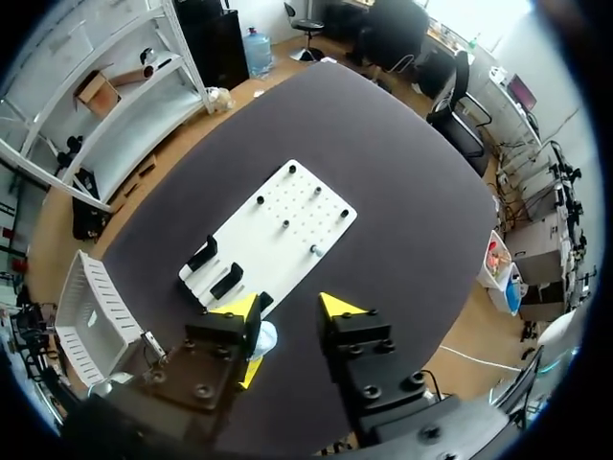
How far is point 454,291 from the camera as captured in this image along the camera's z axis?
313mm

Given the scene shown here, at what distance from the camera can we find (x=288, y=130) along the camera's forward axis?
391 millimetres

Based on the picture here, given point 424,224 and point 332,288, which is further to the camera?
point 424,224

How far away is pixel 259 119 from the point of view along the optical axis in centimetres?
39.9

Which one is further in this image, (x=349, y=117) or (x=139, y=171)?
(x=139, y=171)

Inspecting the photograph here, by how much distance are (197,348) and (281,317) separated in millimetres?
261

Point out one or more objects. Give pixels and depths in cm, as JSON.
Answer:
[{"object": "board", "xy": [288, 225], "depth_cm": 33.2}, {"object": "case", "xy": [265, 337], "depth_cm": 15.4}]

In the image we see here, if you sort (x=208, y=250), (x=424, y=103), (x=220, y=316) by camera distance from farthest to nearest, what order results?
(x=424, y=103) > (x=208, y=250) > (x=220, y=316)

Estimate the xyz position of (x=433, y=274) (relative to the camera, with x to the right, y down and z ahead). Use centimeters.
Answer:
(27.4, 10.1, 32.3)

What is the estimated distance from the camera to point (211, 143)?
1.260 feet

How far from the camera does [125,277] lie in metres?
0.311

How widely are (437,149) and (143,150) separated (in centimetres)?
161.2

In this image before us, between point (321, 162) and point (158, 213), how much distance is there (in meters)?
0.342

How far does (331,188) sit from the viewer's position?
1.181ft

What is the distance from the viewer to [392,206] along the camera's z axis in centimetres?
35.4

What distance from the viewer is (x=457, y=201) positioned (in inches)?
14.26

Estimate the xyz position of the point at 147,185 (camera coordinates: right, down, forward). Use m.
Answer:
(-1.073, -0.277, 1.171)

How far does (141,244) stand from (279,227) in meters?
0.293
